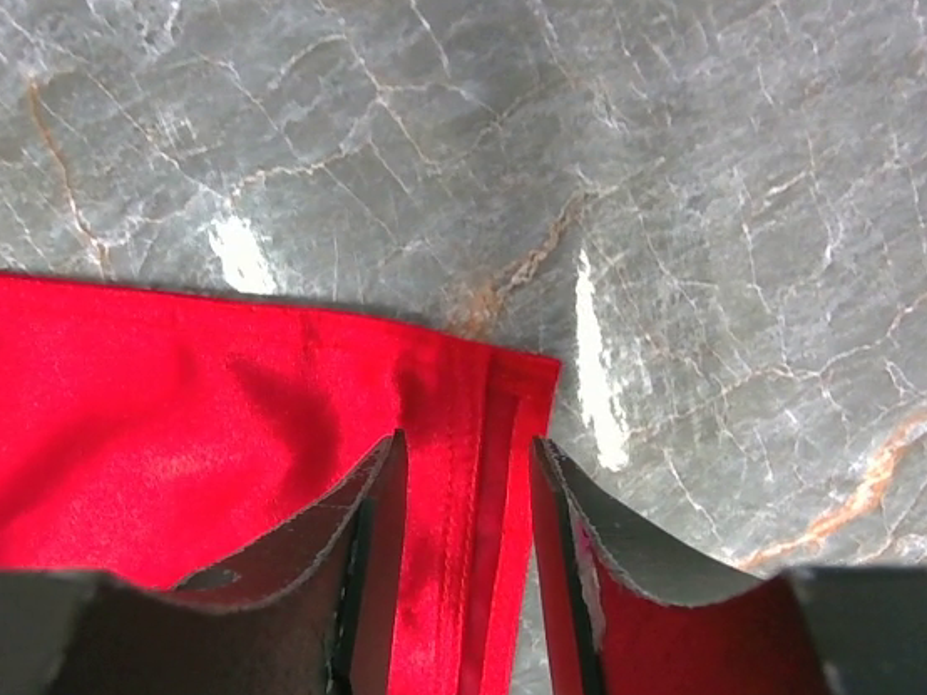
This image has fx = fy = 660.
**Question:** How far left or right of the fingertips is the red cloth at (x=134, y=432) in m? Round it. Answer in JSON. Count right as positive.
**Answer:** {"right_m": -0.08}

**Question:** How far is it, along the gripper's heading, from the fingertips to the red cloth at (x=134, y=432) in m? Round it. Answer in JSON.
**Answer:** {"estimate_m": 0.01}

